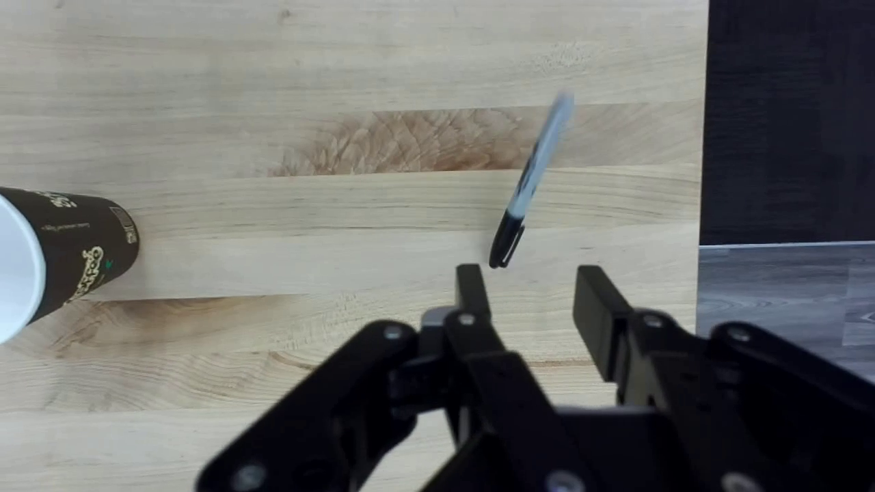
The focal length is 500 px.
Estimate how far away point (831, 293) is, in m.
1.265
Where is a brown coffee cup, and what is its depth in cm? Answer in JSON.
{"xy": [68, 233], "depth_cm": 27.4}
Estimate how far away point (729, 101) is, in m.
1.192
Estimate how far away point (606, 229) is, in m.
0.358
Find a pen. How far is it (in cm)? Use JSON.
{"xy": [511, 227], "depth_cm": 35.6}
